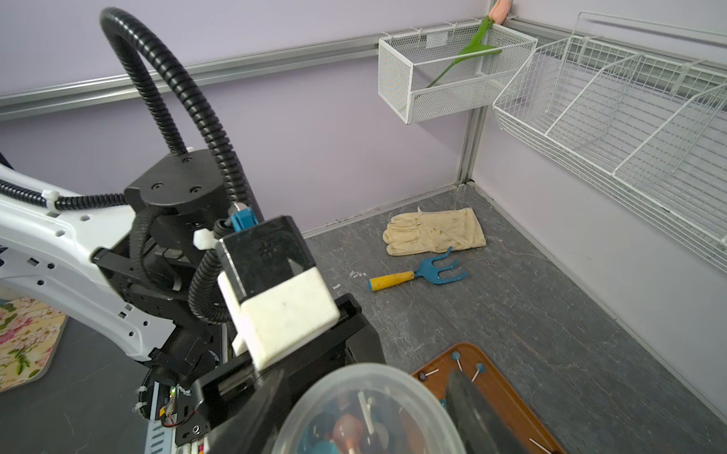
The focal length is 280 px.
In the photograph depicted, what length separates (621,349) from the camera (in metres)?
0.505

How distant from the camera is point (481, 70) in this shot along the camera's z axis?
0.641 m

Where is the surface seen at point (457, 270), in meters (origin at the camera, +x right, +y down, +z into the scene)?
(0.217, 0.092, 0.643)

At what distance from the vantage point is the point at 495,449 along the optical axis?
65 mm

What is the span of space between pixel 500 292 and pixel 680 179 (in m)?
0.322

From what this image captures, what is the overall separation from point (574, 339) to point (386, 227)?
449 millimetres

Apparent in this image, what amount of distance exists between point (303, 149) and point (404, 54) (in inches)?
11.19

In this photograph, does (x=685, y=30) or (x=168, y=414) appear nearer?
(x=685, y=30)

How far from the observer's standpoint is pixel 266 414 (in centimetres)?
7.9

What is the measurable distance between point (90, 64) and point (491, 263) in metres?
0.817

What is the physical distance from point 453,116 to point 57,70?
0.782 meters

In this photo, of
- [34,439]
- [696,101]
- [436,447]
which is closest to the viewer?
[436,447]

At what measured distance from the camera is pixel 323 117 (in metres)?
0.622

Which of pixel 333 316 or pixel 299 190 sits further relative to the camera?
pixel 299 190

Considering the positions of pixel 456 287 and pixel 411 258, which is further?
pixel 411 258

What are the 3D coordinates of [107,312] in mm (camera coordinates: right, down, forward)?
(-322, 101, 356)

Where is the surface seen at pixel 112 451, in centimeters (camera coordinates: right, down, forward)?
(-39.8, 33.2, 44.5)

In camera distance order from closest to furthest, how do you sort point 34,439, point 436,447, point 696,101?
1. point 436,447
2. point 696,101
3. point 34,439

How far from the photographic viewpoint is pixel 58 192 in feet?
0.802

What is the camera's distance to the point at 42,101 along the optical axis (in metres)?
0.437

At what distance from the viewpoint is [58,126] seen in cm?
46.9

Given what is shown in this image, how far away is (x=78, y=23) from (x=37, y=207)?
345 millimetres

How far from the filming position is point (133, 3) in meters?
0.424
